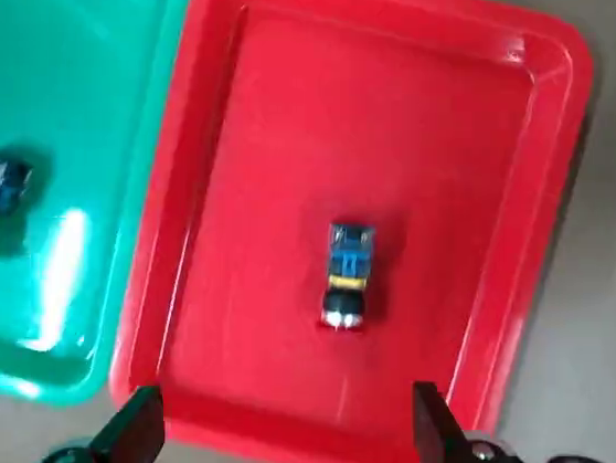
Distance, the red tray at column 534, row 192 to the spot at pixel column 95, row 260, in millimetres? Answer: 311 millimetres.
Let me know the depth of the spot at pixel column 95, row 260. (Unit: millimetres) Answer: 316 millimetres.
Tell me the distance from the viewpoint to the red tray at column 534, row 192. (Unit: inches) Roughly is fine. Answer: 11 inches.
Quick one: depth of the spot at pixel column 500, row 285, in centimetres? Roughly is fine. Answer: 29 centimetres.
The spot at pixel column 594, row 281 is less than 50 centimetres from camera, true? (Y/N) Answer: Y.
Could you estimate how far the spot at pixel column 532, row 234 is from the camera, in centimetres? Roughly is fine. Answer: 27 centimetres.
